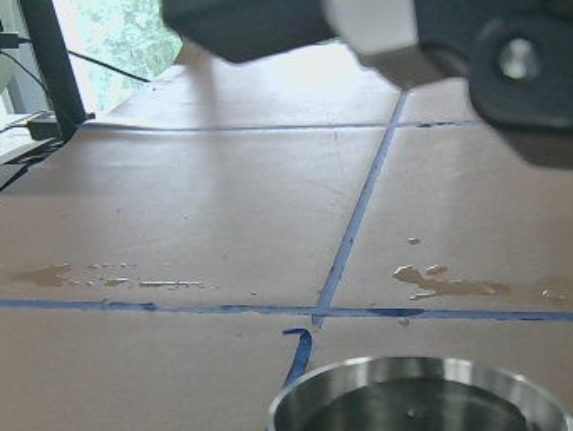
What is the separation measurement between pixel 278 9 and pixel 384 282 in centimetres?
49.1

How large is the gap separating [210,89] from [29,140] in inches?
12.86

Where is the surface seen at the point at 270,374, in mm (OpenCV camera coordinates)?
(-11, 104, 506)

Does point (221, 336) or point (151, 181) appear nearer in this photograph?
point (221, 336)

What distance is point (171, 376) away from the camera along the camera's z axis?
520mm

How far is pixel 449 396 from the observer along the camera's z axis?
0.490ft

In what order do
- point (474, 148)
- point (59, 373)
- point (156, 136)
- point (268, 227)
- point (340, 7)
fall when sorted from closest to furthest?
point (340, 7) → point (59, 373) → point (268, 227) → point (474, 148) → point (156, 136)

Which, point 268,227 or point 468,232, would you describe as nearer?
point 468,232

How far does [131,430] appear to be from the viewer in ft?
1.557

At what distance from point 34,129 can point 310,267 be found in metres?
0.753

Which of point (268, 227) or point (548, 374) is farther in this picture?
point (268, 227)

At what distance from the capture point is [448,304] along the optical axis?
554 millimetres

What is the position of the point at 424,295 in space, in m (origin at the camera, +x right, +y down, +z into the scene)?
(0.102, 0.059, 0.568)

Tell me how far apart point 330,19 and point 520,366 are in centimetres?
40.8

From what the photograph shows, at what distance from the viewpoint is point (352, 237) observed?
668 millimetres

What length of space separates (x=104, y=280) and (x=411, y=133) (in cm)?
40.0

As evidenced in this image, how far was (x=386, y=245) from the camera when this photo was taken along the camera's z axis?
647 millimetres

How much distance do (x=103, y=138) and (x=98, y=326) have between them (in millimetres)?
451

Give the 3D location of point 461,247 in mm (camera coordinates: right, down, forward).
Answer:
(143, 26, 627)

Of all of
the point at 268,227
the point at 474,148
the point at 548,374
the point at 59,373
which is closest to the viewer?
the point at 548,374

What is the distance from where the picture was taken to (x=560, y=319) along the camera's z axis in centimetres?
51.7

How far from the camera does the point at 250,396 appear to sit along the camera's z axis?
1.604 feet

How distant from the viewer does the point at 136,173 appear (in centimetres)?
87.5
